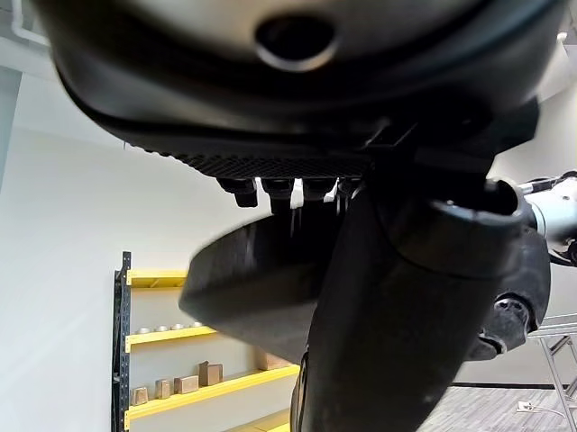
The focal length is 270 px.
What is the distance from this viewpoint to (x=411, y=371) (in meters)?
0.065

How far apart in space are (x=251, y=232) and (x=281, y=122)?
2.35 inches

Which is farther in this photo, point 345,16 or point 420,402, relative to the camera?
point 420,402

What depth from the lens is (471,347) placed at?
0.064 meters

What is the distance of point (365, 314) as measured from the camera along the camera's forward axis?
6.2 cm

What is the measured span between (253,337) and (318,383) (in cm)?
5.9

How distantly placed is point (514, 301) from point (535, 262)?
3.0 centimetres

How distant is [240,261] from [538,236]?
0.206m

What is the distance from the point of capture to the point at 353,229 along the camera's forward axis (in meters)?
0.067

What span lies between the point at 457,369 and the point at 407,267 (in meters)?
0.030

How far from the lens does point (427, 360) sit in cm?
6.4

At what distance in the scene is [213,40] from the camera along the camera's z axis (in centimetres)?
4.7

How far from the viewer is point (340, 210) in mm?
101

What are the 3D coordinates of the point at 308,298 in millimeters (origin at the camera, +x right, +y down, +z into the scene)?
(3, 26, 102)

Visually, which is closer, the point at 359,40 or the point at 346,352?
the point at 359,40

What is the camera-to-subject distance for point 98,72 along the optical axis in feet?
0.159

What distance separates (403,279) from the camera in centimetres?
5.8

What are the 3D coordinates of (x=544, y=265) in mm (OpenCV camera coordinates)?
(157, 24, 176)

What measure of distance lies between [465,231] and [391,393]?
0.146ft

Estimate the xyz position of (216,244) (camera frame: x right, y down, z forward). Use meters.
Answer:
(-0.036, 0.007, 0.116)

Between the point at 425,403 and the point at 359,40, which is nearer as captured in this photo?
the point at 359,40
